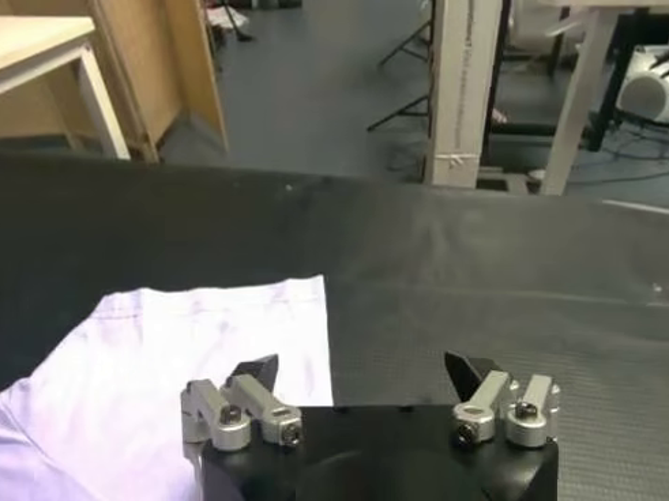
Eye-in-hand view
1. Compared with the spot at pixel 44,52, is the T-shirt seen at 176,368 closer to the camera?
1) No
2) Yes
2)
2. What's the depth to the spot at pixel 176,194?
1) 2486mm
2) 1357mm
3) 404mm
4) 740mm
3)
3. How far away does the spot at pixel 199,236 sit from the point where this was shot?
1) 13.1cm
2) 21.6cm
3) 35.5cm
3)
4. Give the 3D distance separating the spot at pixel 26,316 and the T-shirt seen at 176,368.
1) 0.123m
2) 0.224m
1)
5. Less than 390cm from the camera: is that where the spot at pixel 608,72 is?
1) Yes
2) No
1)
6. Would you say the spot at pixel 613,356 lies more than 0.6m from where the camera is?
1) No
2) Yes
1)
